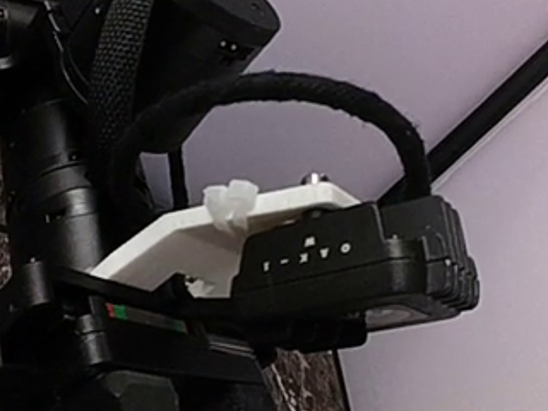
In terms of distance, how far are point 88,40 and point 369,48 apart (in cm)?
66.0

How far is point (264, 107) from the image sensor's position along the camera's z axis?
83.2 cm

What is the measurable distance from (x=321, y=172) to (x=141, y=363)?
79.7 centimetres

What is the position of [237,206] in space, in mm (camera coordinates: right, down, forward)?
(-9, 0, 138)

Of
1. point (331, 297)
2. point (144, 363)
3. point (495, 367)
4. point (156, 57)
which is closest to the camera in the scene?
point (331, 297)

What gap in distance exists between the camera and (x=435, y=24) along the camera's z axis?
77.9 cm

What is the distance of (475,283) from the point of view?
131 millimetres

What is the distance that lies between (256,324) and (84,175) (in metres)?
0.090

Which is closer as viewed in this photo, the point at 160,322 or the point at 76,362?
the point at 76,362

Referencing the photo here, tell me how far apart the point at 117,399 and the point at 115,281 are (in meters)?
0.034

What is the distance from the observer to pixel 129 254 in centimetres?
15.2

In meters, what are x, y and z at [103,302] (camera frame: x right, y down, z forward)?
(-0.044, 0.025, 0.146)

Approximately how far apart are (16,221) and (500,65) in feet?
2.646

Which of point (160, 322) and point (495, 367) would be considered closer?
point (160, 322)

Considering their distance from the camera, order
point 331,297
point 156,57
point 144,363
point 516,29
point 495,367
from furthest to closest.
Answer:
1. point 516,29
2. point 495,367
3. point 156,57
4. point 144,363
5. point 331,297

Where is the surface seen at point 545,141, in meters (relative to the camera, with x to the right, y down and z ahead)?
(0.386, -0.095, 0.774)

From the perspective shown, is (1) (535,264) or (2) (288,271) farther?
(1) (535,264)

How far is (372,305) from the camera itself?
0.402 ft

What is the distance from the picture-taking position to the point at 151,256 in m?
0.152

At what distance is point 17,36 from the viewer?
8.45 inches

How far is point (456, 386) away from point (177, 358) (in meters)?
0.653

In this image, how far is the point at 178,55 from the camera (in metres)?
0.173

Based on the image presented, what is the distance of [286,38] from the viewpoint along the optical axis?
2.527 feet
